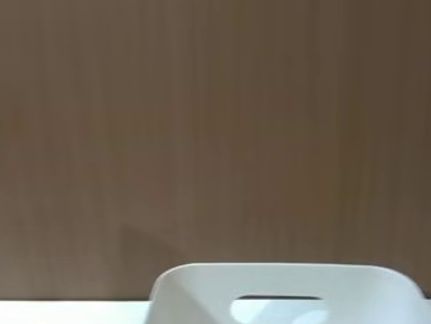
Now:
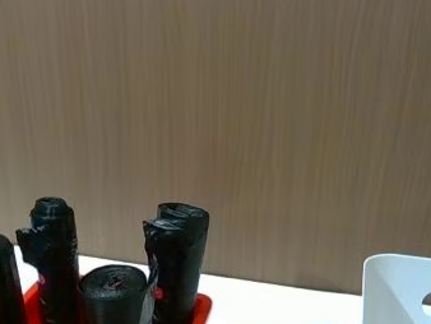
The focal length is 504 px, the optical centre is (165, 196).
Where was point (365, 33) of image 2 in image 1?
[145, 20]
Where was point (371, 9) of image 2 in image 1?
out of view
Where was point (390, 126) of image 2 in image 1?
[191, 118]
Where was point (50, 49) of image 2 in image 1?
out of view
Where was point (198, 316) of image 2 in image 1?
out of view
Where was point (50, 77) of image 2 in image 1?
out of view
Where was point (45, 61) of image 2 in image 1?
out of view
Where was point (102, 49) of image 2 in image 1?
out of view
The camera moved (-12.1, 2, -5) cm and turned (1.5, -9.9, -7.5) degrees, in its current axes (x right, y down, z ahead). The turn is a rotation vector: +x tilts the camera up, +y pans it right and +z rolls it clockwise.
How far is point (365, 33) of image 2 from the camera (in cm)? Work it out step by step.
In image 1: (145, 20)
Lens distortion: small
Corrected for the turn = (145, 20) rotated by (-1.5, 9.9, 7.5) degrees = (255, 37)
Disparity in x = 255 - 365 = -110 px
Pixels from centre = 255 - 165 = 90 px
Depth = (focal length × move right - pixels from centre × move ahead) / disparity = (504 × (-12.1) - 90 × (-5)) / (-110) = (-6098.4 - (-450)) / (-110) = -5648.4 / (-110) = 51.3 cm
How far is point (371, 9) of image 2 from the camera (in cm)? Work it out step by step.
In image 1: out of view, so can't triangulate
Depth ≈ 49.7 cm
